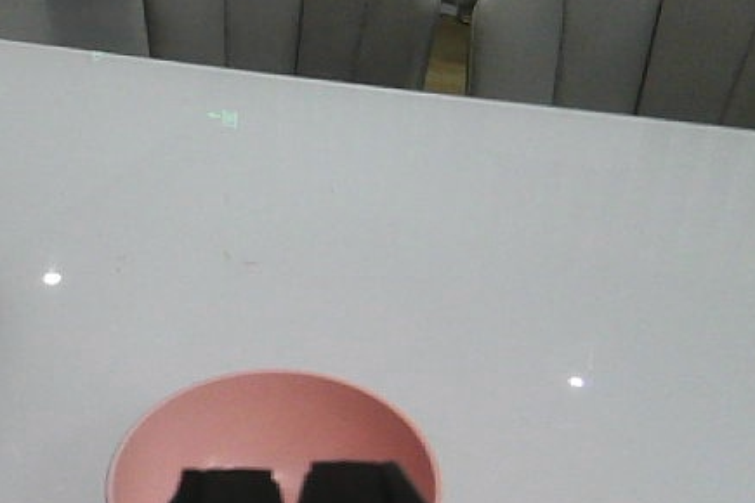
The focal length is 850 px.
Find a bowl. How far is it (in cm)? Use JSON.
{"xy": [273, 420], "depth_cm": 41.0}
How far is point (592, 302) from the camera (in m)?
0.56
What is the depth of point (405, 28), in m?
1.24
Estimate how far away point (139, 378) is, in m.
0.49
